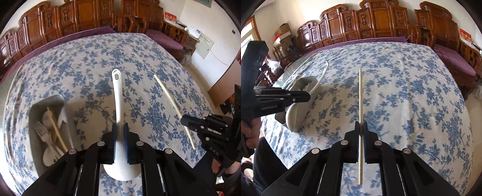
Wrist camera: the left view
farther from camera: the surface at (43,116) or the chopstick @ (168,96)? chopstick @ (168,96)
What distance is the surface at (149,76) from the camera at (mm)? 311
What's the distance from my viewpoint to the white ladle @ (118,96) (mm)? 136
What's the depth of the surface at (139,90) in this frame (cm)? 27.5
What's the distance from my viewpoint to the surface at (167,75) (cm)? 32.7
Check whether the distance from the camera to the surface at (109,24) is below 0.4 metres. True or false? false
